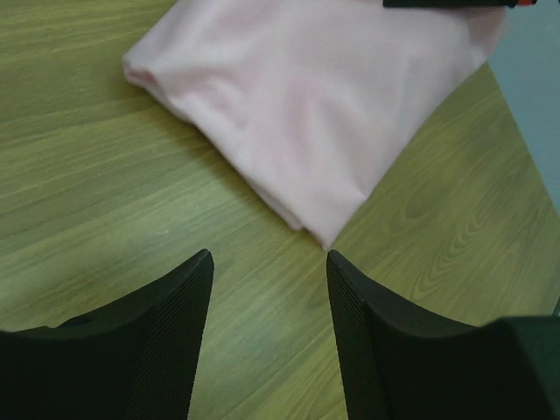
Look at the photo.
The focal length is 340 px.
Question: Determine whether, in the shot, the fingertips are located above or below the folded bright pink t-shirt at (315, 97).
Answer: The fingertips appear below the folded bright pink t-shirt at (315, 97) in the shot.

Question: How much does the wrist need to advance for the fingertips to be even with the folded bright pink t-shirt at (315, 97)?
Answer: That'd be 15 cm.

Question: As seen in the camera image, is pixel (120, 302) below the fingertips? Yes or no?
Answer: Yes.

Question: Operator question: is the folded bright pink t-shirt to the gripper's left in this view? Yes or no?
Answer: no

